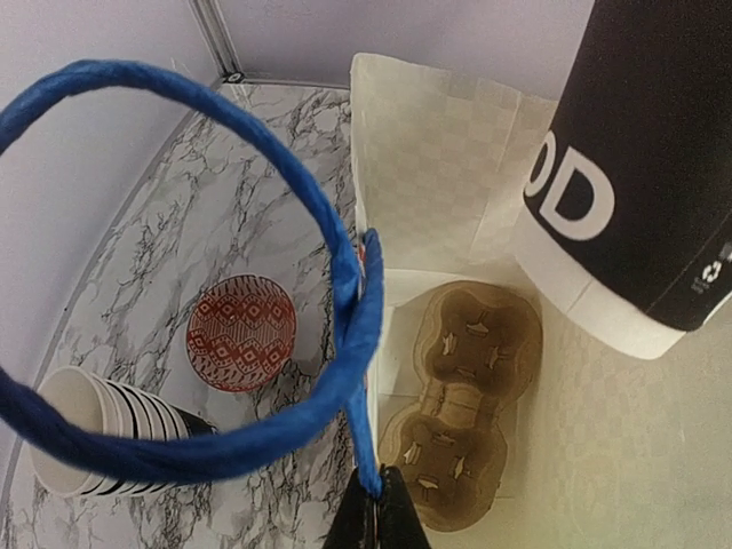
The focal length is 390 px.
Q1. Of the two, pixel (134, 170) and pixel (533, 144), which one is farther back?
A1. Pixel (134, 170).

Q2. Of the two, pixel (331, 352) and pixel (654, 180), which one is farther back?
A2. Pixel (331, 352).

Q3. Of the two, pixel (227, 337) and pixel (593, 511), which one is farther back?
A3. Pixel (227, 337).

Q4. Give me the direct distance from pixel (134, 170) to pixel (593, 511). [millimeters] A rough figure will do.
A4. 723mm.

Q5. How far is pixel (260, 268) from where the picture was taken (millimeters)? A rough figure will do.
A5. 443mm.

